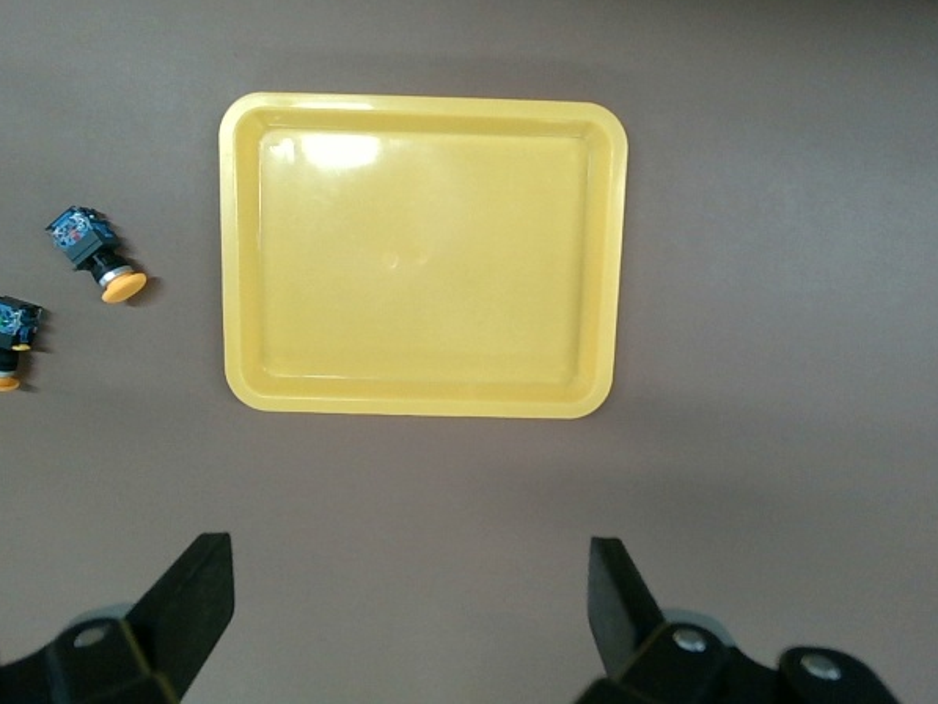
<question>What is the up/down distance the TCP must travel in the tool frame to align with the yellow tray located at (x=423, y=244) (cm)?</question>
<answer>9.0 centimeters up</answer>
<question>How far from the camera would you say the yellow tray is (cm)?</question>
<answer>53.4 centimeters</answer>
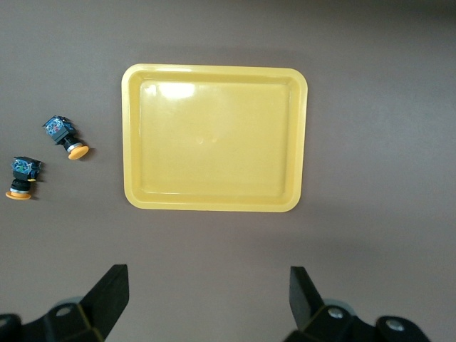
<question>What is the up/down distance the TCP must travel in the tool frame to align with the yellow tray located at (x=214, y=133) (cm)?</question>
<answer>9.0 centimeters up</answer>
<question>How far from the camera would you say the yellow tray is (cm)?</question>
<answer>53.2 centimeters</answer>
